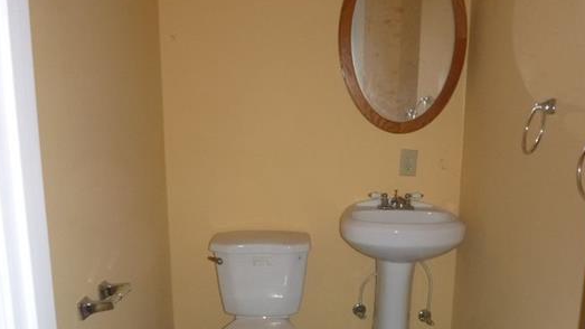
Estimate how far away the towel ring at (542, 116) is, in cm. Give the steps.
Edges: (552, 97), (524, 154)
True span: about 18.5 cm
Apparent span = sqrt((552 - 524)^2 + (154 - 97)^2) = 64 px
Focal length: about 520 px
Depth = focal length * true span / apparent span = 520 * 18.5 / 64 = 150.3 cm
